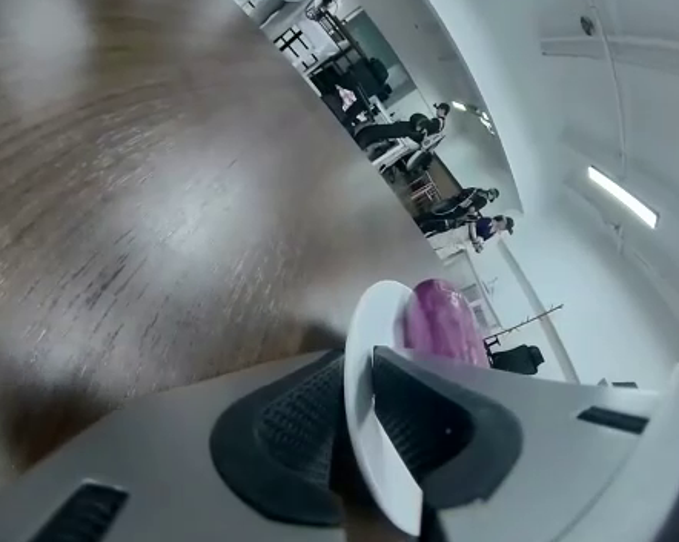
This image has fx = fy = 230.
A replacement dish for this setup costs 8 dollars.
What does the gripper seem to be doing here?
holding or moving a dish
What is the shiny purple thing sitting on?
a white plate
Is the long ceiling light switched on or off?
The ceiling light is switched on.
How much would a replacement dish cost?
A replacement dish would cost 8 dollars.
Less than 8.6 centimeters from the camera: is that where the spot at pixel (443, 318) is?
No.
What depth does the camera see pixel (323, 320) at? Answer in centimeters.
15.8
